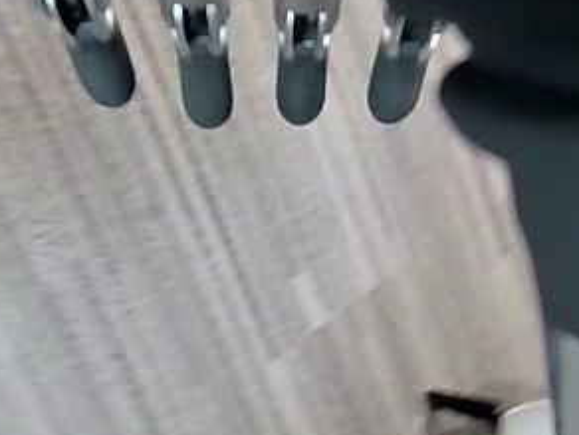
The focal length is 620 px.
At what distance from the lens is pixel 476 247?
103.0 centimetres

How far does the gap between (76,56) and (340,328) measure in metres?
0.637

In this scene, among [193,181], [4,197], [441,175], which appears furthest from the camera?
[441,175]

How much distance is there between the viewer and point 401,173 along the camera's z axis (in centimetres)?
90.6

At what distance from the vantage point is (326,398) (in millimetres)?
707

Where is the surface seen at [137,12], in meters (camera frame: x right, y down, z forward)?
(-0.144, -0.188, 0.626)

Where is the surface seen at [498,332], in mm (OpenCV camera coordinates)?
(349, 194, 1034)

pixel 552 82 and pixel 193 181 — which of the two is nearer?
pixel 552 82

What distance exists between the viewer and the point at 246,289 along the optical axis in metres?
0.653

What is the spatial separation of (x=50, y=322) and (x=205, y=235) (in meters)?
0.186

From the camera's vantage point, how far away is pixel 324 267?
75.0 centimetres

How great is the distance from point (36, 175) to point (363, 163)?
0.450 m

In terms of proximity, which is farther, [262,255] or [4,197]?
[262,255]

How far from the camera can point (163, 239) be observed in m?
0.589

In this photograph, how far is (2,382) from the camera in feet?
1.494

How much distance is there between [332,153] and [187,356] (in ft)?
1.113

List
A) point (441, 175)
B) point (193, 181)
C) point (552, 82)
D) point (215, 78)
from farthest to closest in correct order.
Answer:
1. point (441, 175)
2. point (193, 181)
3. point (215, 78)
4. point (552, 82)

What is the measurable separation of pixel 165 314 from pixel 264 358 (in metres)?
0.132

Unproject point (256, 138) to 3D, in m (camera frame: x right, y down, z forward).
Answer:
(-0.037, -0.084, 0.708)

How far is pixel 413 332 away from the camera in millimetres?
860

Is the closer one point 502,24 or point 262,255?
point 502,24

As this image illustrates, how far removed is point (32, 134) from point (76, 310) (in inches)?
5.84

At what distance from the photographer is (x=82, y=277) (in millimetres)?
522
